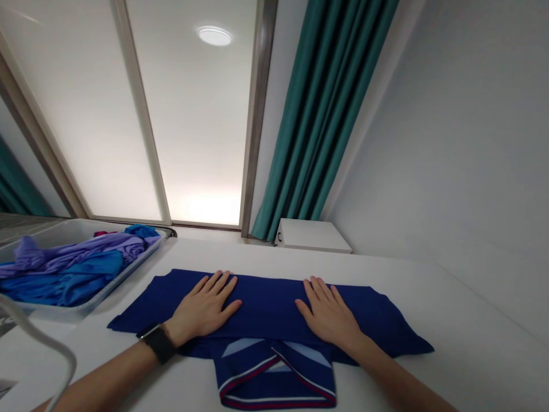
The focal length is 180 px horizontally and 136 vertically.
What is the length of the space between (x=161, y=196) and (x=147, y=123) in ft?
2.794

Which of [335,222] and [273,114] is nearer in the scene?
[273,114]

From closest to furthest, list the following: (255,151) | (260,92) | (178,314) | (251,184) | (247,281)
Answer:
(178,314)
(247,281)
(260,92)
(255,151)
(251,184)

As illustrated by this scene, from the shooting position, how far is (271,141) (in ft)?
3.900

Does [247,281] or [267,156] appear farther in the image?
[267,156]

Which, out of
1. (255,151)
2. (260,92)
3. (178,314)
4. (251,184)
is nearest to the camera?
(178,314)

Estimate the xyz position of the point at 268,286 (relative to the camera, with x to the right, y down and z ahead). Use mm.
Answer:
(-16, 263, 435)

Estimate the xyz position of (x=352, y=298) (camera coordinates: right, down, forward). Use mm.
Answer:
(180, 285, 430)

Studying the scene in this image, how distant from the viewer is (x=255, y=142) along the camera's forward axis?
4.135 feet

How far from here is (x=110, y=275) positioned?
356 millimetres

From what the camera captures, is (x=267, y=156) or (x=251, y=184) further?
(x=251, y=184)

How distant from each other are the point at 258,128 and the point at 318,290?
4.080ft

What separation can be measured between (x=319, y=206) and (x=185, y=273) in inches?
46.81

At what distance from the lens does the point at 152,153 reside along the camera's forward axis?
1.400 m

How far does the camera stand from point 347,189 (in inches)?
56.43

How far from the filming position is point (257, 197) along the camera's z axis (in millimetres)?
1476

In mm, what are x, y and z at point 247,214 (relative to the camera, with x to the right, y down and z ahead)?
(-256, 102, 1652)

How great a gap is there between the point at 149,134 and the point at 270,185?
1.051 meters

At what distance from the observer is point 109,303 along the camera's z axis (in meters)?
0.350

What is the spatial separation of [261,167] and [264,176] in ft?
0.293

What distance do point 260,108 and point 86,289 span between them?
1.343 meters

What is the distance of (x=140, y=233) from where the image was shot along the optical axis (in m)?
0.525

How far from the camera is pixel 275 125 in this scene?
1128 millimetres
